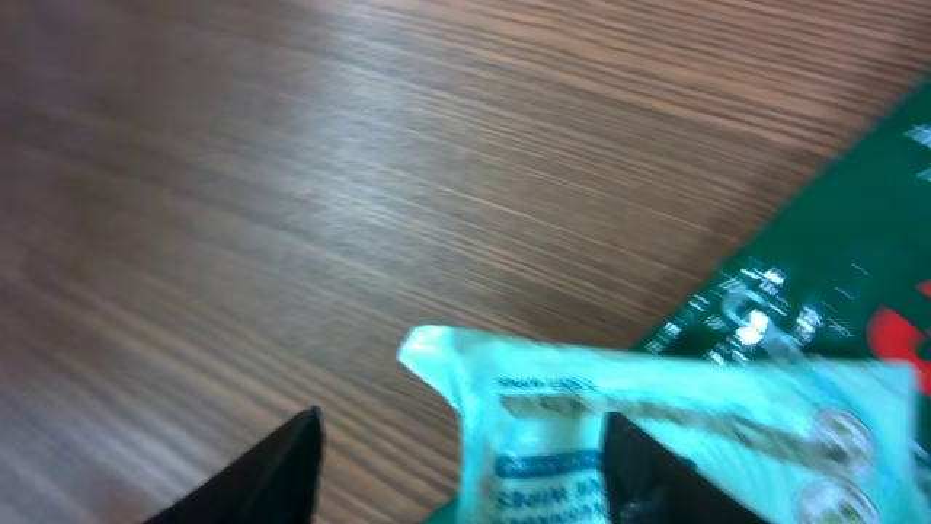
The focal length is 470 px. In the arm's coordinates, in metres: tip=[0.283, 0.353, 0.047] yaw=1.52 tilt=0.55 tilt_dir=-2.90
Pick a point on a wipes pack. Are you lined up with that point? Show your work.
Wipes pack: pixel (793, 431)
Where the gripper would land: (477, 409)
Offset right in the image: about 0.074 m
Offset up in the image: about -0.003 m
Image right, in the arm's axes = (cos(yaw), sin(yaw)) = (cos(1.52), sin(1.52)) = (0.051, 0.999)
Image up, in the arm's axes = (-sin(yaw), cos(yaw)) = (-0.999, 0.051)
Move = offset right * image right + offset up * image up = 0.074 * (0.051, 0.999) + (-0.003) * (-0.999, 0.051) = (0.007, 0.074) m
Goal = tip + move = (0.283, 0.353) + (0.007, 0.074) = (0.290, 0.427) m
Length of the move = sqrt(0.007^2 + 0.074^2) = 0.074 m
Lined up (within 0.02 m)? 0.074 >= 0.02, so no
